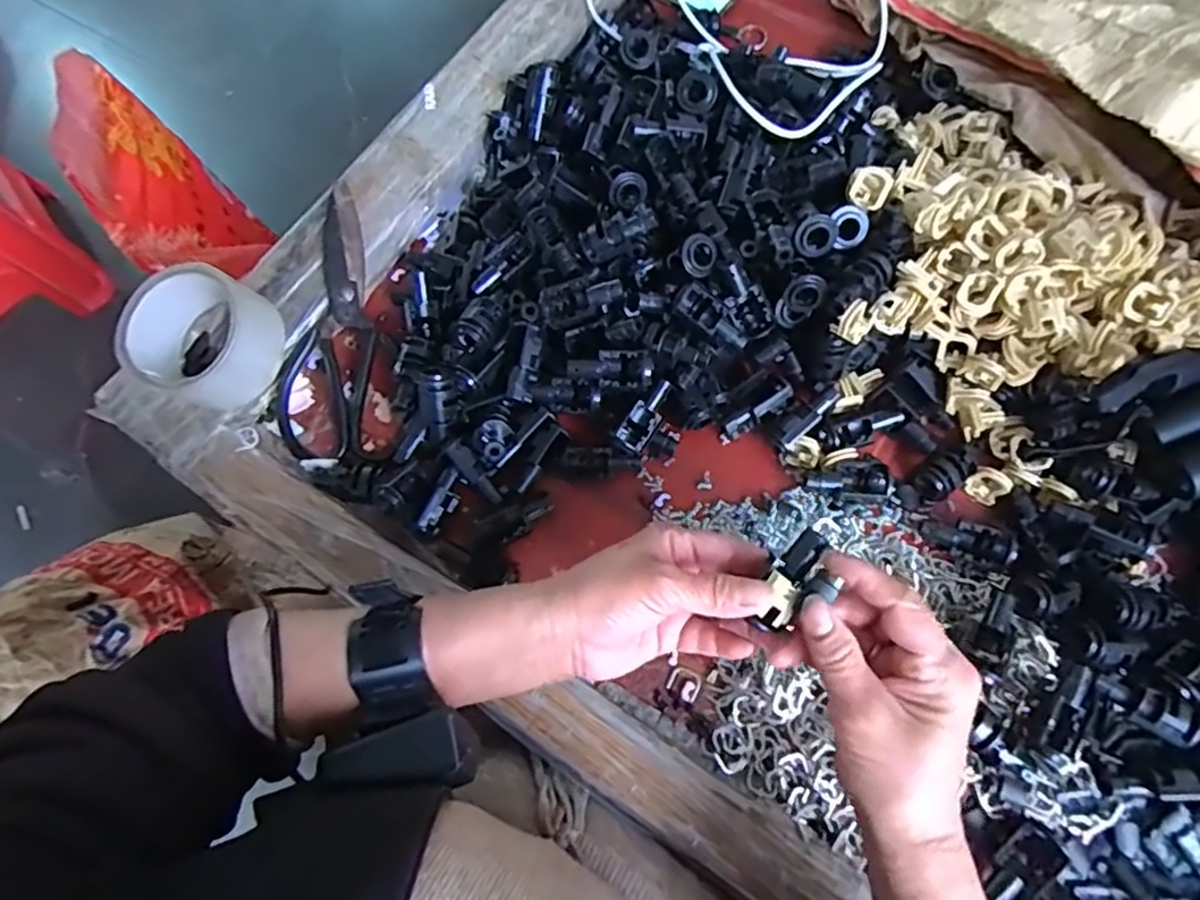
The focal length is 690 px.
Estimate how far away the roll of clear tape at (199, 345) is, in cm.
45.7
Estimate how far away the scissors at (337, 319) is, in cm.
47.7
